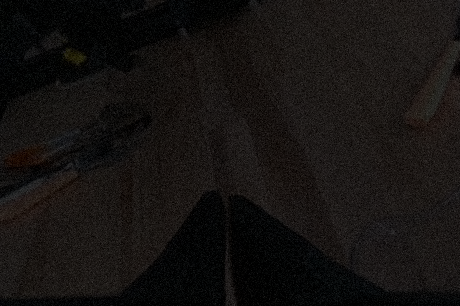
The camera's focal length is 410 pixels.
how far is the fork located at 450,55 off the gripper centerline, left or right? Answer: 22.7 centimeters to the right
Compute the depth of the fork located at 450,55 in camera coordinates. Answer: 37.8 centimeters
